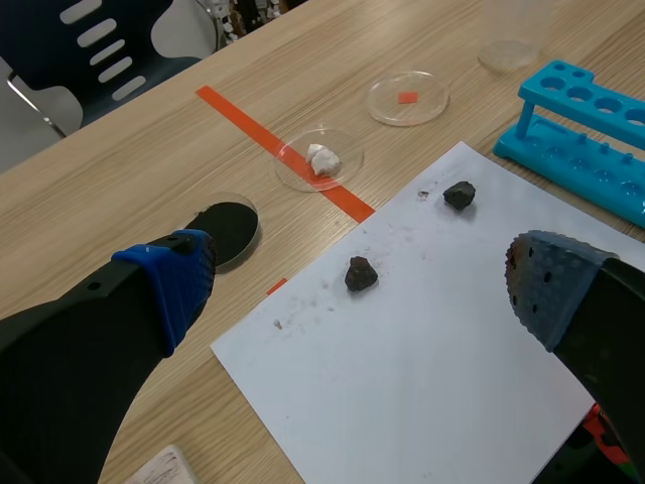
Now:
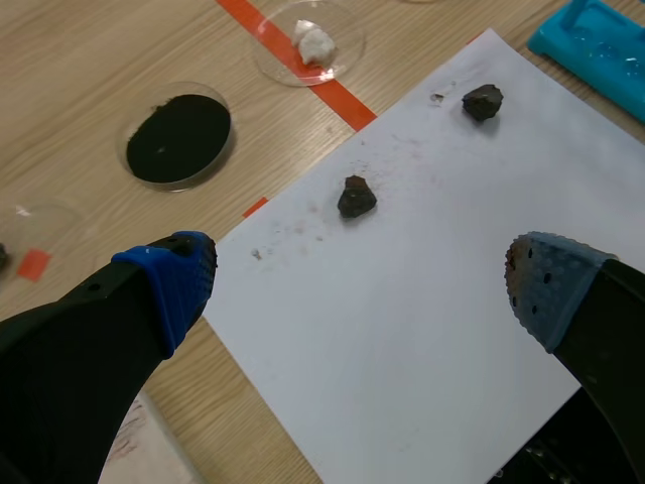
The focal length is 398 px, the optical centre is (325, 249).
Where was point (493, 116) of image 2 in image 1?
[469, 205]
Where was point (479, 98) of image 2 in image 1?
[455, 191]
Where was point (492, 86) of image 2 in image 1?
[465, 182]
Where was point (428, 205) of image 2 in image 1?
[421, 277]
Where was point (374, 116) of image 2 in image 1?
[373, 211]
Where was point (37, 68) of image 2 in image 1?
[109, 189]
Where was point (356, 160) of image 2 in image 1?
[359, 245]
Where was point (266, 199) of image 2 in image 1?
[286, 279]
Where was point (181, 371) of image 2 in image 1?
[211, 428]
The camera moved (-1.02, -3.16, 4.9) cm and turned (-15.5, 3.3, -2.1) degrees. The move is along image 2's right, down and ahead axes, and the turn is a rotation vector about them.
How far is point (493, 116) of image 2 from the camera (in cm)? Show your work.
In image 1: (469, 205)
Lens distortion: small
Corrected for the turn = (469, 205) rotated by (15.5, -3.3, 2.1) degrees = (456, 97)
Shift in x = 456 - 493 = -37 px
Pixels from centre = 456 - 325 = 131 px
Depth = (focal length * move right - pixels from centre * move ahead) / shift = (398 * (-1.02) - 131 * 4.9) / (-37) = (-405.96 - 641.9) / (-37) = -1047.86 / (-37) = 28.3 cm
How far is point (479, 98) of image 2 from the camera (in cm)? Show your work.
In image 1: (455, 191)
Lens distortion: small
Corrected for the turn = (455, 191) rotated by (15.5, -3.3, 2.1) degrees = (443, 81)
Shift in x = 443 - 479 = -36 px
Pixels from centre = 443 - 325 = 118 px
Depth = (focal length * move right - pixels from centre * move ahead) / shift = (398 * (-1.02) - 118 * 4.9) / (-36) = (-405.96 - 578.2) / (-36) = -984.16 / (-36) = 27.3 cm
